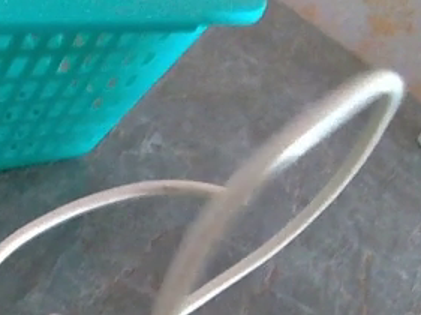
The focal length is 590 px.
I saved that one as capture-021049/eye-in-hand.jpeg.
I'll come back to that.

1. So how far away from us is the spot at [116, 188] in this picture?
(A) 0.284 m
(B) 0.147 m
A
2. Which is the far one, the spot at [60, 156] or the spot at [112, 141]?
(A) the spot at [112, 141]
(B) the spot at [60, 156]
A
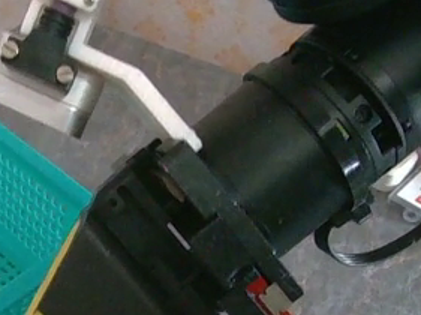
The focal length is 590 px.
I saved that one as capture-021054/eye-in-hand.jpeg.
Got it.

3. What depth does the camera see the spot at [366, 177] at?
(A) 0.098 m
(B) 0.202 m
B
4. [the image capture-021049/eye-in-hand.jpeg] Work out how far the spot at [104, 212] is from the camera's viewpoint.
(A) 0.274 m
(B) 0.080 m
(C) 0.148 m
A
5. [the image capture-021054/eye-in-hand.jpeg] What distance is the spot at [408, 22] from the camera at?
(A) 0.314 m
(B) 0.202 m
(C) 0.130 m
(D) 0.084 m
B
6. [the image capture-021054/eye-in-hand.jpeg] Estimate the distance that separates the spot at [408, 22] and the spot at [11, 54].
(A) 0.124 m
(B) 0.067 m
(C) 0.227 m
A
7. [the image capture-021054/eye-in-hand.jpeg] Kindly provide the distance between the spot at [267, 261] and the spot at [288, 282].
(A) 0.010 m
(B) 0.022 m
A
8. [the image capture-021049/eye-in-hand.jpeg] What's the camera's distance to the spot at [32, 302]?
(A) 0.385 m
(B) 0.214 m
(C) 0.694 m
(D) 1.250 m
B
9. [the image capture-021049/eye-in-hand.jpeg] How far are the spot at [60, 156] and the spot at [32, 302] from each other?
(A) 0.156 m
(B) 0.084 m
B
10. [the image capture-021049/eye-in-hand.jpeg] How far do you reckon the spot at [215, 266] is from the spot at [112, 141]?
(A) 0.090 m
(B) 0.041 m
A
